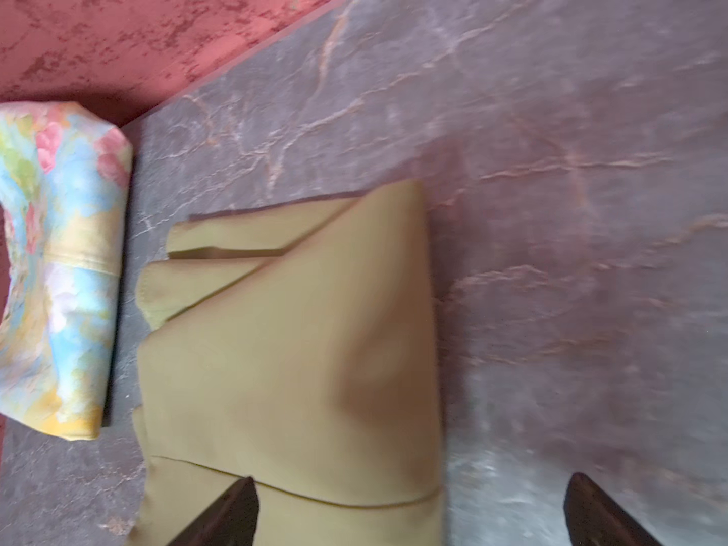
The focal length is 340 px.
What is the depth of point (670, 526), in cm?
10.7
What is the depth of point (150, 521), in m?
0.184
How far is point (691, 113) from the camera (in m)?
0.117
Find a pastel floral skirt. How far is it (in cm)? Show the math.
Position in the image: (50, 263)
Endpoints: (31, 102), (31, 428)
Span in pixels = 428 - 102 = 326 px
Actual span ≈ 22.9 cm
Distance = focal length × actual span / span in pixels = 340 × 22.9 / 326 = 23.9 cm
